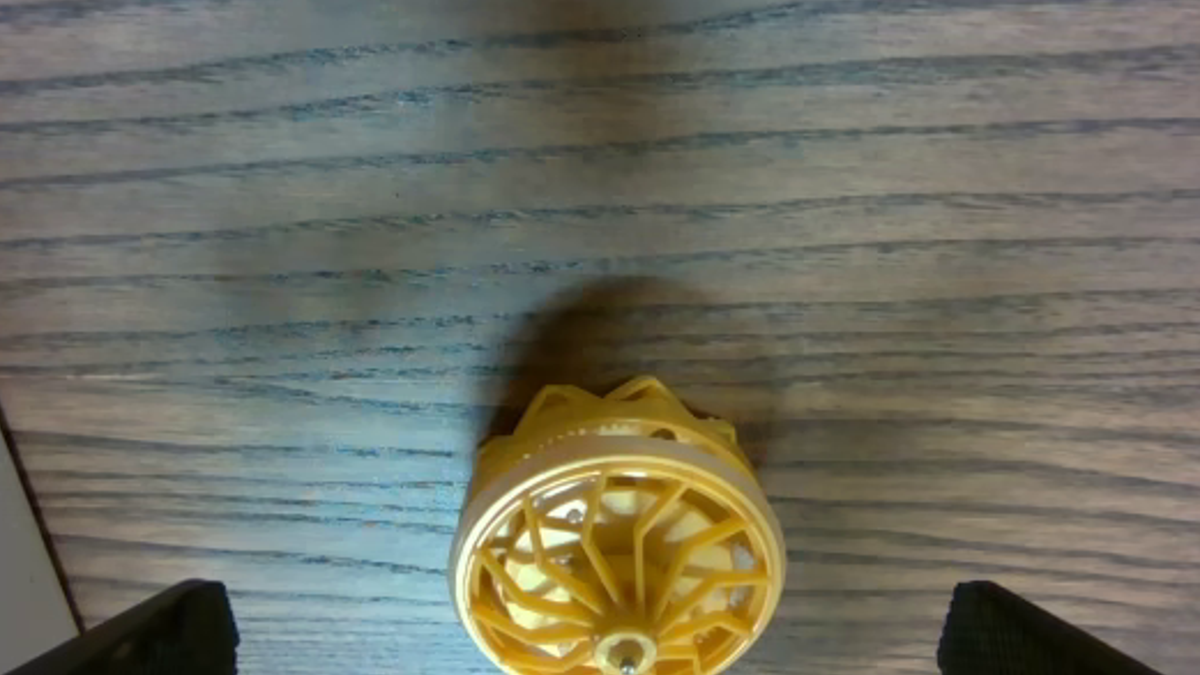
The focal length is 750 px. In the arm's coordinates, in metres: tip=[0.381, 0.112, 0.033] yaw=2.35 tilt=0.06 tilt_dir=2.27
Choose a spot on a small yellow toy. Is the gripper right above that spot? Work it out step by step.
Small yellow toy: at (616, 556)
Spot straight below the gripper: (569, 558)
Gap right in the image ≈ 0.007 m
Gap up in the image ≈ -0.001 m
Image right, in the arm's axes = (cos(yaw), sin(yaw)) = (cos(2.35), sin(2.35)) = (-0.703, 0.711)
Image up, in the arm's axes = (-sin(yaw), cos(yaw)) = (-0.711, -0.703)
Move = gap right × image right + gap up × image up = 0.007 × (-0.703, 0.711) + (-0.001) × (-0.711, -0.703) = (-0.004, 0.006) m
Target = tip + move = (0.381, 0.112) + (-0.004, 0.006) = (0.377, 0.118) m
Length of the move = √((-0.004)² + 0.006²) = 0.007 m
Lined up (within 0.02 m)? 0.007 < 0.02, so yes
